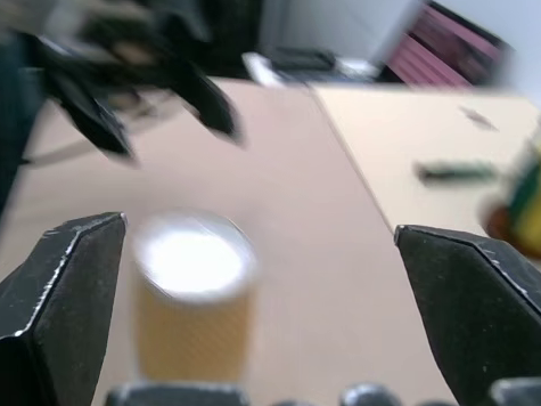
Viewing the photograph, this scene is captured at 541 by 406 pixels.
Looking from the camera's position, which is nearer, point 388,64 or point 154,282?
point 154,282

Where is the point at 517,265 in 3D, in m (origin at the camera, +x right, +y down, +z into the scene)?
(0.040, 0.010, 0.076)

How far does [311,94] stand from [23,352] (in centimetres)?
74.4

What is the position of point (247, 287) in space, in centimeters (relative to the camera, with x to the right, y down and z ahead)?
(-1.1, 3.9, 20.6)

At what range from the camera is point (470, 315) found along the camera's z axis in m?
0.080

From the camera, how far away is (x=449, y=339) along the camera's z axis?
0.086 metres

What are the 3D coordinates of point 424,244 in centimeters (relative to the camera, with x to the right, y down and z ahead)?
(3.1, 0.8, 9.4)

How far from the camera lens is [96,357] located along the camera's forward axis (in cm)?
7.8

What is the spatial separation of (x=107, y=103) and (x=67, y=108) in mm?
25

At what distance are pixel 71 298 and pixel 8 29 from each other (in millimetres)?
315

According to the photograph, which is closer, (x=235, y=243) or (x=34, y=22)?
(x=235, y=243)

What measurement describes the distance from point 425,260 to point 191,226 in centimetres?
14.5

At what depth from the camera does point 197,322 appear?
197 mm

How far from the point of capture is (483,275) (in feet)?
0.251

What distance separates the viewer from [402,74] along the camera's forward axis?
3.472ft

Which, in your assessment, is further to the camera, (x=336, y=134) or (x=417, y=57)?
(x=417, y=57)

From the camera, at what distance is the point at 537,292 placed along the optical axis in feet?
0.230

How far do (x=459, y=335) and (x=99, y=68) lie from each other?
0.268 m

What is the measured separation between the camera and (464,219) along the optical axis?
53.7 centimetres

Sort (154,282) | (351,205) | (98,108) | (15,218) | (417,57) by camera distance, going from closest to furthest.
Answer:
(154,282) < (98,108) < (15,218) < (351,205) < (417,57)

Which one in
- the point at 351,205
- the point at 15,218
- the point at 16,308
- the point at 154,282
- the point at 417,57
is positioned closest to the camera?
the point at 16,308

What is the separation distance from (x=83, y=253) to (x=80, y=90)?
0.754ft

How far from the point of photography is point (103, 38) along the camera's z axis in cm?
27.1
